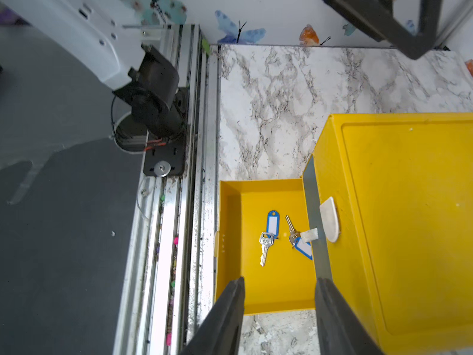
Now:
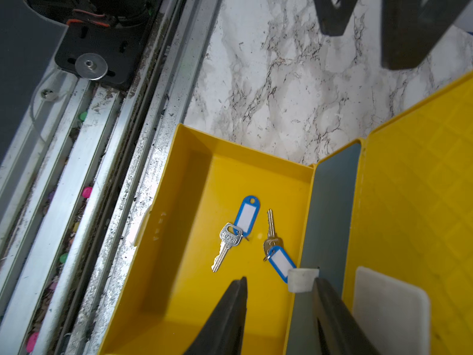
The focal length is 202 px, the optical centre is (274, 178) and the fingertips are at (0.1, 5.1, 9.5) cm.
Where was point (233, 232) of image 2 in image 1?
[267, 237]
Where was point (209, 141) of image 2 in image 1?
[237, 185]
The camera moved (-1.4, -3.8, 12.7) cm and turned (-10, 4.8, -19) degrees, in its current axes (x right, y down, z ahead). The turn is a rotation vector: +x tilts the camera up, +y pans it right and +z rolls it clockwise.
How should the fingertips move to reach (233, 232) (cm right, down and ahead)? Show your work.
In image 1: (267, 237)
Lens distortion: small
With the camera's turn undone = (267, 237) rotated by (10, -4.8, 19) degrees = (238, 193)
Disparity in y = 193 − 232 = -39 px
Pixels from centre = 193 − 178 = 15 px
Depth = (focal length × move down − pixels from centre × move ahead) / disparity = (202 × (-3.8) − 15 × 12.7) / (-39) = (-767.6 − 190.5) / (-39) = -958.1 / (-39) = 24.6 cm
Right of the camera ≈ -5.0 cm
Down from the camera ≈ 6.2 cm
Offset = (right, down, depth) − fingertips = (-5.0, 6.2, 24.6) − (0.1, 5.1, 9.5) = (-5.1, 1.1, 15.1) cm
Would the fingertips close on that exact spot? no
